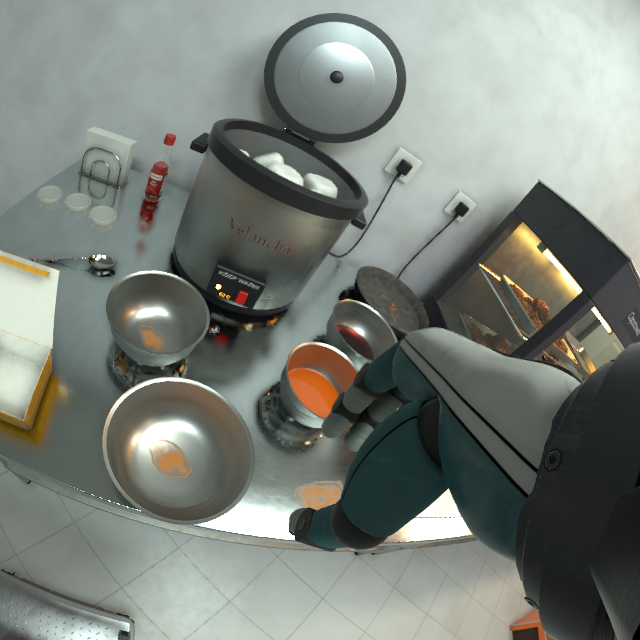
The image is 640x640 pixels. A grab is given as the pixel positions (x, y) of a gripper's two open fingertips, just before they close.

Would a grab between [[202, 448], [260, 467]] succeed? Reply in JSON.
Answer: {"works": true}

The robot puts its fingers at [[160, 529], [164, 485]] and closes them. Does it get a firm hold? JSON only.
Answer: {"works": true}

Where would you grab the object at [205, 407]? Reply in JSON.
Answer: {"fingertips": [[94, 419], [155, 439]]}

